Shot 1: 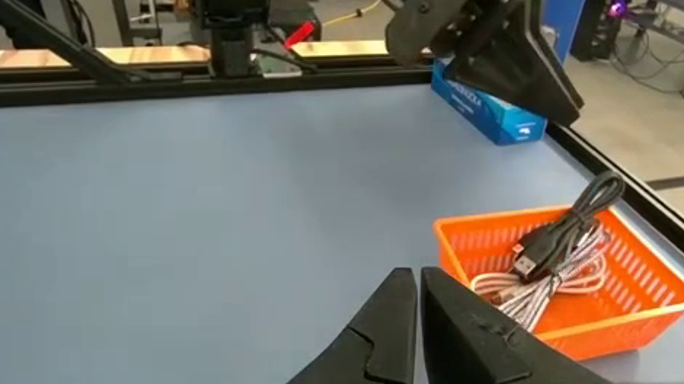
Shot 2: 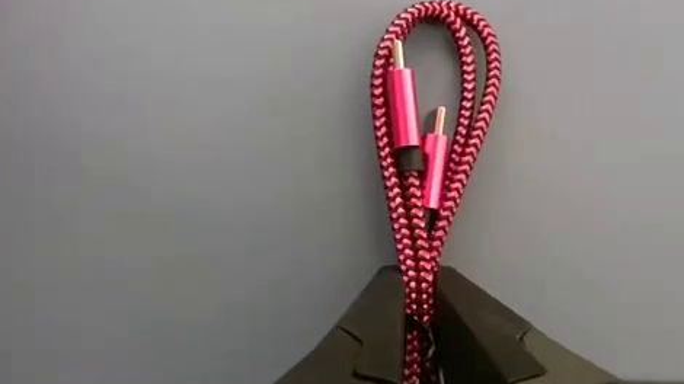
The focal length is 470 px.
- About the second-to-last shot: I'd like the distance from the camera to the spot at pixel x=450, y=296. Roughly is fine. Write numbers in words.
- Nine centimetres
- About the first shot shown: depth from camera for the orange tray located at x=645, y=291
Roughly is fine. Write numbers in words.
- Thirty-two centimetres
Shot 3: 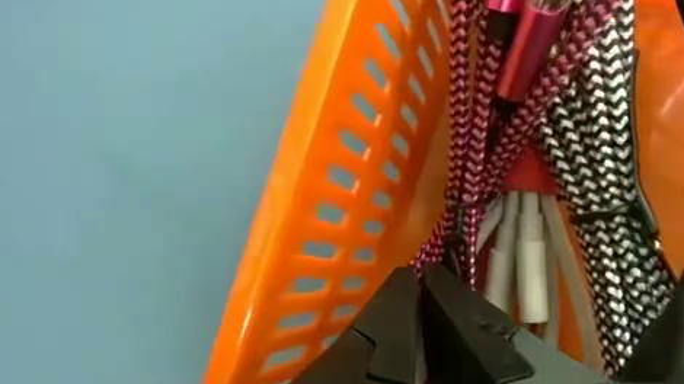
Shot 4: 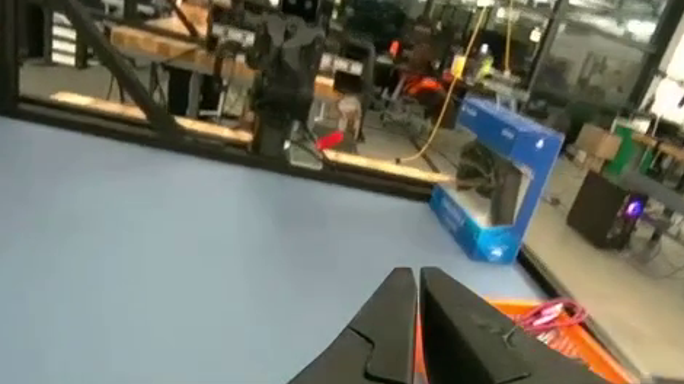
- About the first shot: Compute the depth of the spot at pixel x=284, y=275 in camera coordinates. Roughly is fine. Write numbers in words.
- Thirty-seven centimetres
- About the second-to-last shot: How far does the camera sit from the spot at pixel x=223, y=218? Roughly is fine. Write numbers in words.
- Fourteen centimetres
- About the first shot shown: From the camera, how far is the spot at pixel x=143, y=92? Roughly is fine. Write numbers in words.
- Sixty centimetres
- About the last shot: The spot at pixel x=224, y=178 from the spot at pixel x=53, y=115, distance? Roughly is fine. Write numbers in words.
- Twenty-seven centimetres
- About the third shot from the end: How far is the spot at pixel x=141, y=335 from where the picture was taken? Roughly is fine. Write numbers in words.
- Twelve centimetres
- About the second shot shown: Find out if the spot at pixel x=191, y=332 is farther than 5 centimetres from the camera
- Yes
